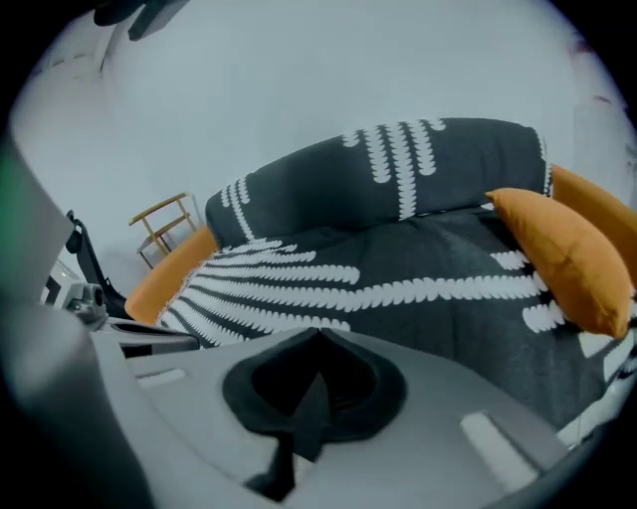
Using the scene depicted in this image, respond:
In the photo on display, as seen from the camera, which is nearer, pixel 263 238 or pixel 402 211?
pixel 402 211

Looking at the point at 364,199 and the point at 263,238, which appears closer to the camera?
the point at 364,199

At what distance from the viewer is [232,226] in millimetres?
573

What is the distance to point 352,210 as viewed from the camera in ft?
1.332

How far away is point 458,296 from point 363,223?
29.7cm

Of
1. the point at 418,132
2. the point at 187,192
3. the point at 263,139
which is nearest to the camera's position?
the point at 418,132

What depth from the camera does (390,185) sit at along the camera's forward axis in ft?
1.148

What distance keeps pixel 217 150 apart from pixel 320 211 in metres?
0.533

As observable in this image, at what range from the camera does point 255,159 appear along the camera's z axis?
1.565 feet

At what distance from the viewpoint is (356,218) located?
41.4cm

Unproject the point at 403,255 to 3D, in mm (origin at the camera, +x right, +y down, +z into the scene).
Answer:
(169, 2, 281)

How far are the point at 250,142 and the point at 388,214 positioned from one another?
0.535 m

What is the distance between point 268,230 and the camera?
0.520 m

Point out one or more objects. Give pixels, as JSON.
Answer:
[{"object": "striped throw", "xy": [398, 289]}]

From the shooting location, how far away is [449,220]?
1.012 ft

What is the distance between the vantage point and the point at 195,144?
1.591 feet

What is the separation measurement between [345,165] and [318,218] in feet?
0.552

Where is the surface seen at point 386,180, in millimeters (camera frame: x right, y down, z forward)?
(173, -193, 348)
